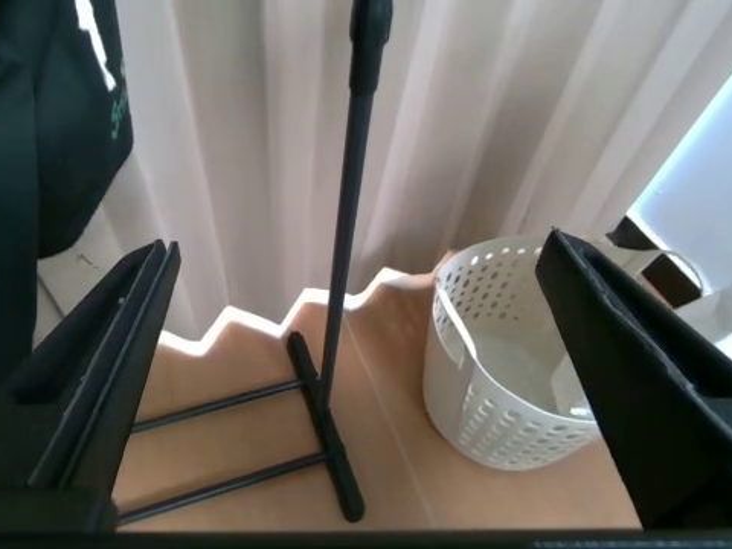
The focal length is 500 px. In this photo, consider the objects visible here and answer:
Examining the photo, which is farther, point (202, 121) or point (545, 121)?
point (545, 121)

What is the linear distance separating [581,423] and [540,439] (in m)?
0.10

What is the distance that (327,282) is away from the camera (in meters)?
1.18

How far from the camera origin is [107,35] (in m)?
0.39

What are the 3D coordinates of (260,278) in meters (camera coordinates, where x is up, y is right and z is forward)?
(-0.007, -0.223, 1.034)

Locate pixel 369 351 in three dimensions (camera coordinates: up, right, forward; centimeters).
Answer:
(-17.4, 0.6, 114.9)

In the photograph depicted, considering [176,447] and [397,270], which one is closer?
[176,447]

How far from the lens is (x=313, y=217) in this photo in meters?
1.02

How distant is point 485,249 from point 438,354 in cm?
23.9

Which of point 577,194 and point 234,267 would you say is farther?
point 577,194

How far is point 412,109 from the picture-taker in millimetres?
857

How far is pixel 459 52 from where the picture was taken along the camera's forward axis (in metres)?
0.82

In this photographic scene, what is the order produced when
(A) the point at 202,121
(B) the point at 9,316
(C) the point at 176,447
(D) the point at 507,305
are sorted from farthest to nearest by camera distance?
1. (D) the point at 507,305
2. (C) the point at 176,447
3. (A) the point at 202,121
4. (B) the point at 9,316

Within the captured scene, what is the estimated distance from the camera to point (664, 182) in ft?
4.25

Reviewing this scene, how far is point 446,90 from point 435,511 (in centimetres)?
75.4

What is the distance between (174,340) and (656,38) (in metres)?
1.11

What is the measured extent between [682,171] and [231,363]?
1.14 metres

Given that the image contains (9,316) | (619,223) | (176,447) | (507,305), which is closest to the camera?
(9,316)

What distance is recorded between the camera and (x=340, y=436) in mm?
1004

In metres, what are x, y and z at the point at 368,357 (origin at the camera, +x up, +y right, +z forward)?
(-0.186, 0.003, 1.135)

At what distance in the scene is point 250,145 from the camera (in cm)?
77.9

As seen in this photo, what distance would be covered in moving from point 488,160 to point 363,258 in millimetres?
329

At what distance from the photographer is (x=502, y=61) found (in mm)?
855
